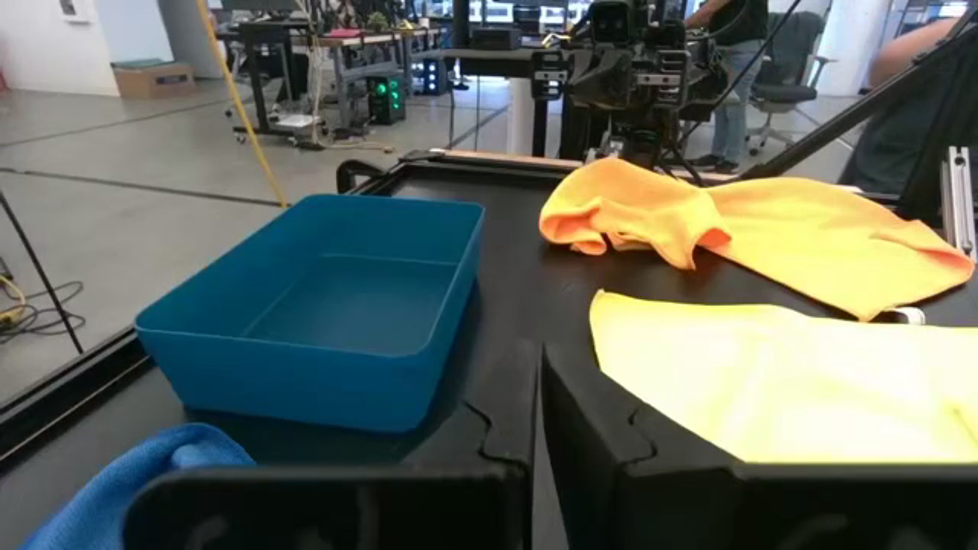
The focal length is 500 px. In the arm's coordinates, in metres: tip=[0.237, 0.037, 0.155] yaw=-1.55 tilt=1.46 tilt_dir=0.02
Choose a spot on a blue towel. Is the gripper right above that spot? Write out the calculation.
Blue towel: pixel (191, 445)
Spot straight below the gripper: below the image
Offset right in the image ≈ -0.177 m
Offset up in the image ≈ 0.116 m
Image right, in the arm's axes = (cos(yaw), sin(yaw)) = (cos(-1.55), sin(-1.55)) = (0.021, -1.000)
Image up, in the arm's axes = (-sin(yaw), cos(yaw)) = (1.000, 0.021)
Move = offset right × image right + offset up × image up = -0.177 × (0.021, -1.000) + 0.116 × (1.000, 0.021) = (0.112, 0.179) m
Goal = tip + move = (0.237, 0.037) + (0.112, 0.179) = (0.349, 0.216) m
Distance to move = √(0.112² + 0.179²) = 0.211 m
Lined up (within 0.02 m)? 0.211 ≥ 0.02, so no
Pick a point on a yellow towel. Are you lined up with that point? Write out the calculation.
Yellow towel: pixel (799, 388)
Spot straight below the gripper: below the image
Offset right in the image ≈ 0.218 m
Offset up in the image ≈ 0.199 m
Image right, in the arm's axes = (cos(yaw), sin(yaw)) = (cos(-1.55), sin(-1.55)) = (0.021, -1.000)
Image up, in the arm's axes = (-sin(yaw), cos(yaw)) = (1.000, 0.021)
Move = offset right × image right + offset up × image up = 0.218 × (0.021, -1.000) + 0.199 × (1.000, 0.021) = (0.204, -0.214) m
Goal = tip + move = (0.237, 0.037) + (0.204, -0.214) = (0.441, -0.177) m
Distance to move = √(0.204² + (-0.214)²) = 0.296 m
Lined up (within 0.02 m)? 0.296 ≥ 0.02, so no
